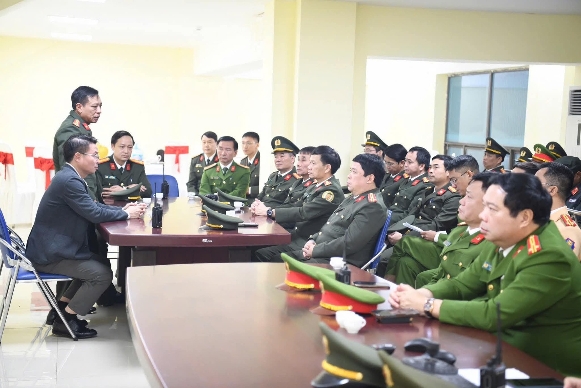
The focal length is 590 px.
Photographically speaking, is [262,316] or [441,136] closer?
[262,316]

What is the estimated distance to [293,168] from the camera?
248 inches

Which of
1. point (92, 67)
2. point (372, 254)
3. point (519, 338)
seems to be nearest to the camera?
point (519, 338)

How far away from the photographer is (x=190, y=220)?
4.67 m

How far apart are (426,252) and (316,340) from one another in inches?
103

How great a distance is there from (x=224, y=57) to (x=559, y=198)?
8117mm

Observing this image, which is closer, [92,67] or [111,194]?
[111,194]

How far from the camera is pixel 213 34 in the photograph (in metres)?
10.7

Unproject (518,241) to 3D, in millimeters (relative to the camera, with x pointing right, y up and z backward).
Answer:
(873, -181, -2277)

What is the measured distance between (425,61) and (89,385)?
8249 mm

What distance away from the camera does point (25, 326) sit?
448cm

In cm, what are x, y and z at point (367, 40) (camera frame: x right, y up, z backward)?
(97, 193, -749)

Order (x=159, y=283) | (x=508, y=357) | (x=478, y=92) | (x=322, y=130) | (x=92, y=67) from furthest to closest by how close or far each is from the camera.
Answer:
1. (x=92, y=67)
2. (x=478, y=92)
3. (x=322, y=130)
4. (x=159, y=283)
5. (x=508, y=357)

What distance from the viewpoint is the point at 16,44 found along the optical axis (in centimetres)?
1259

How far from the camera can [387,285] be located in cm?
279

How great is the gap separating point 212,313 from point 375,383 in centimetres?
95

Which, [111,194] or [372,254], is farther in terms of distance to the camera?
[111,194]

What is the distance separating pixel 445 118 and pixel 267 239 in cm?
791

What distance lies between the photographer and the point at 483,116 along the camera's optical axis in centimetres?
1025

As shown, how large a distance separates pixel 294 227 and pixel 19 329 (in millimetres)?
2513

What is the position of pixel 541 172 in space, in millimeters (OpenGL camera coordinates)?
(1571, 133, -3727)

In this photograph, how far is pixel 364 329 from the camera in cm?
215

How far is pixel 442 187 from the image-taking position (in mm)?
5203
